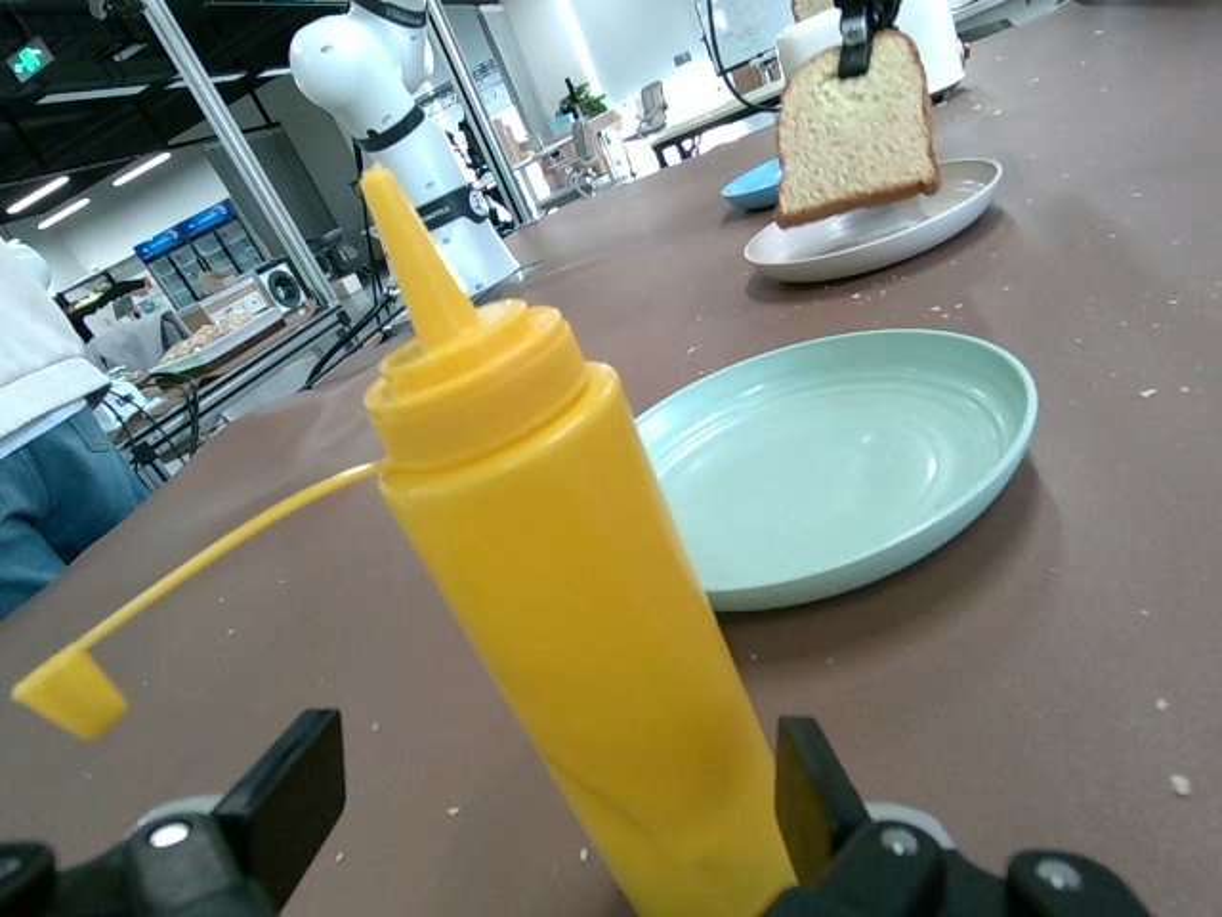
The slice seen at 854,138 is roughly 108 millimeters across.
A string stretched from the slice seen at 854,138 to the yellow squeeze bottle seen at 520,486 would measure 517 millimeters.
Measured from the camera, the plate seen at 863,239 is 550 millimeters away.
